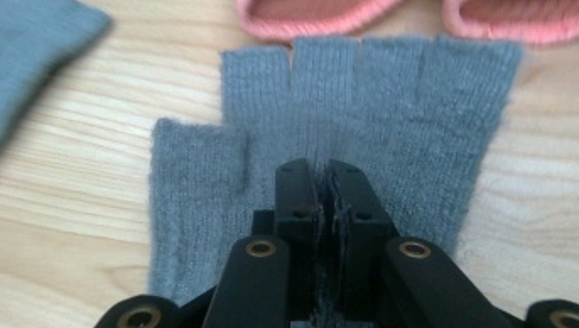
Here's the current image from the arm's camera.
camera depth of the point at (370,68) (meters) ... 0.143
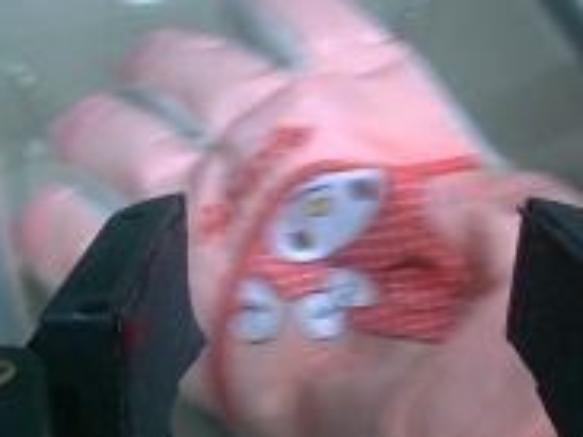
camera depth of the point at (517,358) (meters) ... 0.108
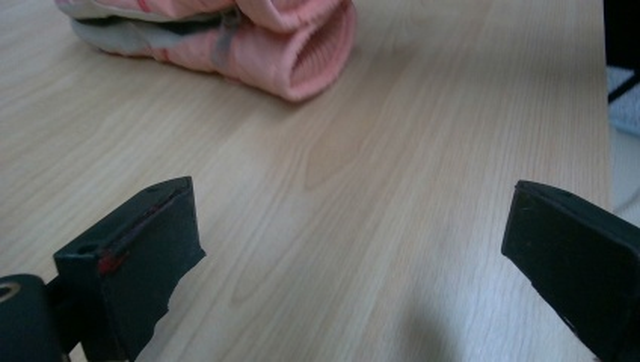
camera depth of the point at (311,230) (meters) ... 0.142
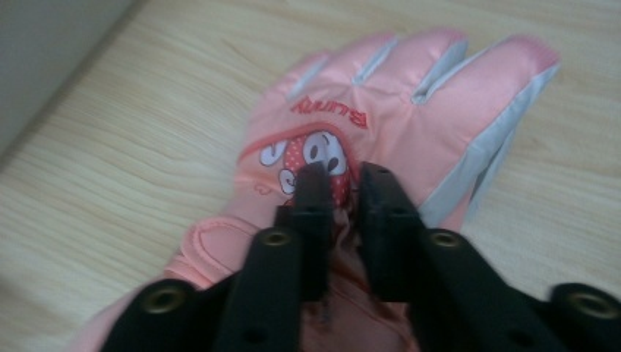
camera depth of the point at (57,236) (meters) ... 0.178
